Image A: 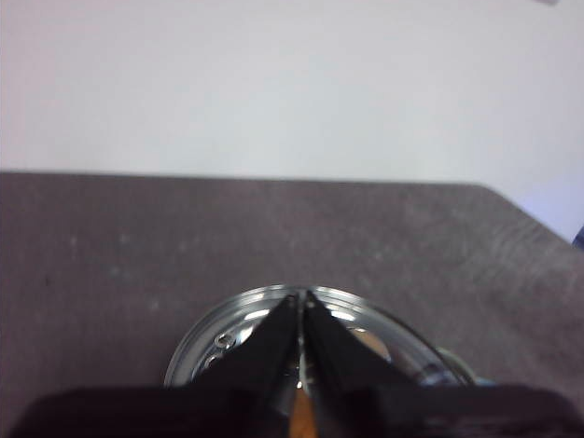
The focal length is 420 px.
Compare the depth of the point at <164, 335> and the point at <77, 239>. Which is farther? point at <77, 239>
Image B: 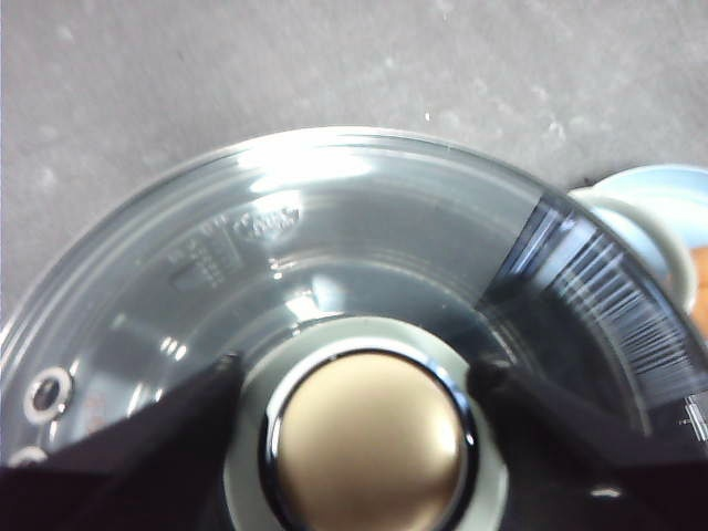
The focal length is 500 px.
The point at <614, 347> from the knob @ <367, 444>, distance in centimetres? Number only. 13
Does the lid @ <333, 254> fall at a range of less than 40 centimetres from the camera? yes
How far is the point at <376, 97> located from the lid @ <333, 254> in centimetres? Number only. 19
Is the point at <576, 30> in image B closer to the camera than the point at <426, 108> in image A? yes
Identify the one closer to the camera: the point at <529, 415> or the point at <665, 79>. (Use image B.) point at <529, 415>
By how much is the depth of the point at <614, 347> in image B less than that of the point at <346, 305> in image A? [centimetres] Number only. 22
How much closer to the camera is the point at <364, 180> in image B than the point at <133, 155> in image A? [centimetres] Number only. 55
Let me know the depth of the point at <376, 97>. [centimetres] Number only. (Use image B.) 37
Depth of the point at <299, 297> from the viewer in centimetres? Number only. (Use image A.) 13
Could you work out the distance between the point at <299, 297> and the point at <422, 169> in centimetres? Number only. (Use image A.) 98
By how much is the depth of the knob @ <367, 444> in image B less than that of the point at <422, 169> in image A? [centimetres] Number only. 93
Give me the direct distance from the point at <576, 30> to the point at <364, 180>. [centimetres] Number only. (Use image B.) 29
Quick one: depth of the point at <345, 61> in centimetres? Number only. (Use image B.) 38
